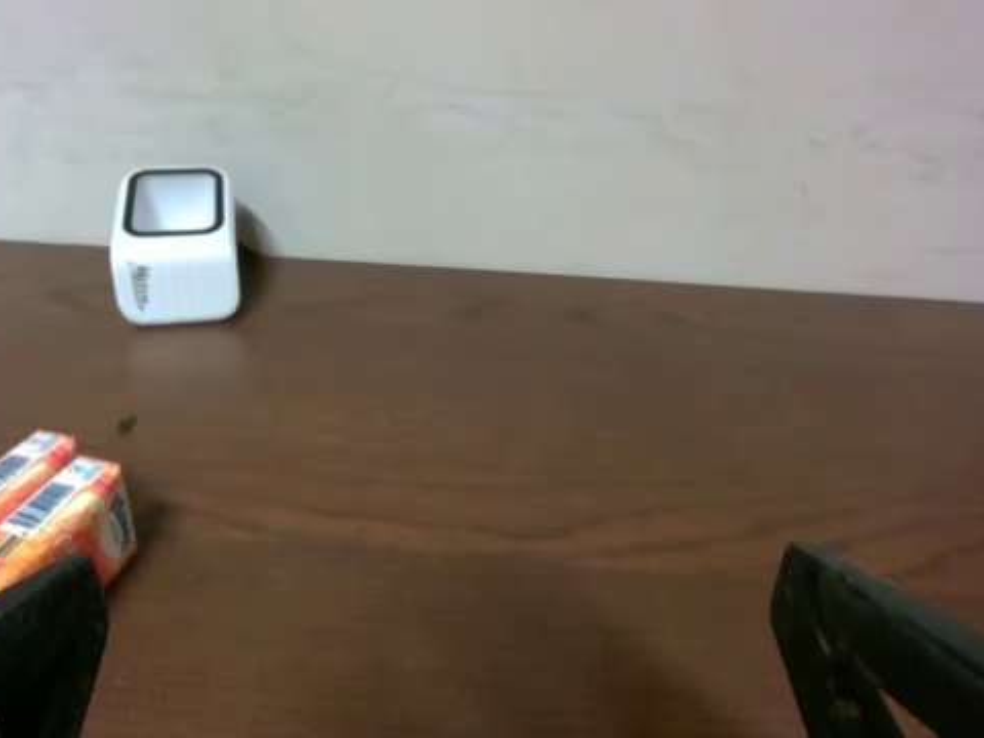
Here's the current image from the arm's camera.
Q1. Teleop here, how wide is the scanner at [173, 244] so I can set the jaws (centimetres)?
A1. Around 8.8 cm.

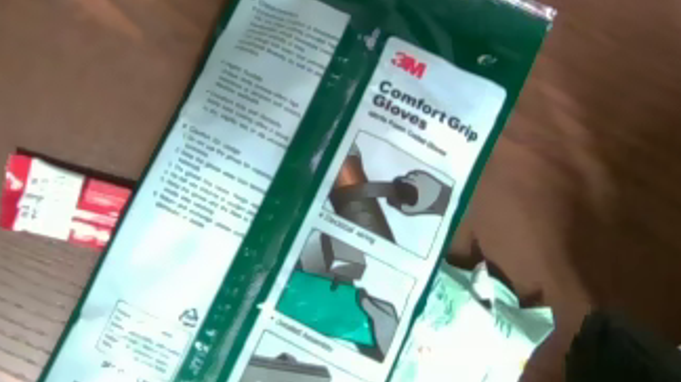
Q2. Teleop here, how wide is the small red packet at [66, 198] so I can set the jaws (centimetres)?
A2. Around 3.3 cm.

